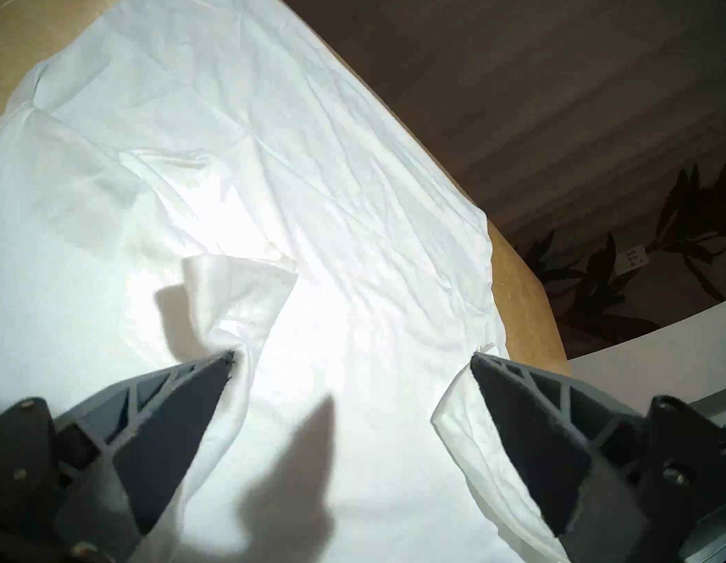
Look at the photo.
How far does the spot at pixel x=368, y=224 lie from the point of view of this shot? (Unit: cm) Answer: 28 cm.
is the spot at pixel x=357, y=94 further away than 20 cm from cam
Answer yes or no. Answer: Yes.
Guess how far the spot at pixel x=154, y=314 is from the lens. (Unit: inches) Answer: 5 in.
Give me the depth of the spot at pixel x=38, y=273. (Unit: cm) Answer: 10 cm.
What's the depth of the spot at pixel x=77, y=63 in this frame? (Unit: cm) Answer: 13 cm.
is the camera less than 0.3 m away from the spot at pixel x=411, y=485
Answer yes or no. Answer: Yes.
